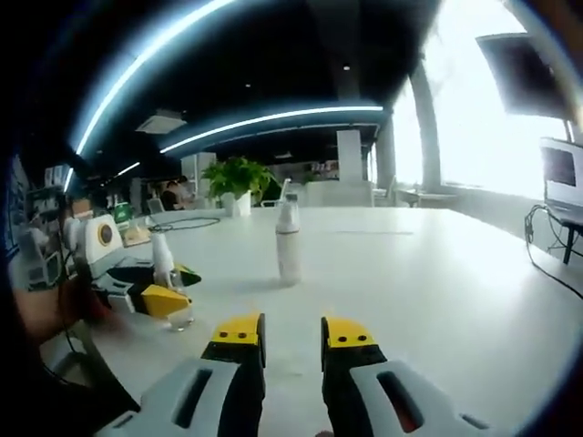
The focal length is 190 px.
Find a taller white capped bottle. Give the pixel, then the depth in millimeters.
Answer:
[288,241], 262 millimeters

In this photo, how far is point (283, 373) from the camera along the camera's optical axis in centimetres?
12.2

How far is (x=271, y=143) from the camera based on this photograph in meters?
5.030

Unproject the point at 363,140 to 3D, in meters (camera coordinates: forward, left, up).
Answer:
(5.083, -1.868, 2.474)

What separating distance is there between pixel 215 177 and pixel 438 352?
953 millimetres

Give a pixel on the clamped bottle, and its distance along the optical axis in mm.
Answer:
[166,264], 158 mm

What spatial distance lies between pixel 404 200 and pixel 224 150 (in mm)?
4848

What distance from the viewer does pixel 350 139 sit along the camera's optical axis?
15.970ft

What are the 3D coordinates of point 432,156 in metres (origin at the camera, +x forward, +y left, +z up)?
(1.888, -1.659, 0.859)

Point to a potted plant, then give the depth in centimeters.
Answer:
(235, 177), 86.5 centimeters

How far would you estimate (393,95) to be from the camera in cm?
295.0

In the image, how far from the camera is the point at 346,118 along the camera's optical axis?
13.740 ft

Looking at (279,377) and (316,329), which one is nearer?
(279,377)

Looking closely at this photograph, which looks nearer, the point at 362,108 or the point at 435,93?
the point at 435,93

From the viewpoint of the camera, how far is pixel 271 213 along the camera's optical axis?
1.026 meters

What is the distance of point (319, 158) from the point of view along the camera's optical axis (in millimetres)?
5139

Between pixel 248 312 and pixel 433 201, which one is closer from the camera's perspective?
pixel 248 312

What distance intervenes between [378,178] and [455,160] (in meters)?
3.780

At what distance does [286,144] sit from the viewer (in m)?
5.060

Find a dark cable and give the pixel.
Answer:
(187,221)

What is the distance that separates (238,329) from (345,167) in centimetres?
534.7
